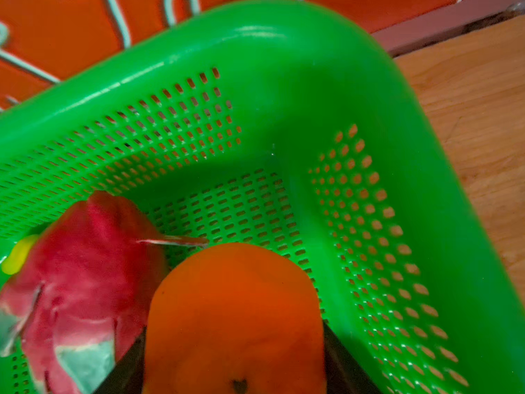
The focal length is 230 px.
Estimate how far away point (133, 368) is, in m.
0.069
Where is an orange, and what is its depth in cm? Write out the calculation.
Pixel: (236, 318)
Endpoints: (147, 326), (323, 326)
Size in the image = 323 − 147 = 176 px
Physical size ≈ 5.9 cm
Depth = focal length × physical size ÷ size in the image = 230 × 5.9 ÷ 176 = 7.7 cm
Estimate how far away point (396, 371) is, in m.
0.126
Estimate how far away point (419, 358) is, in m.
0.106
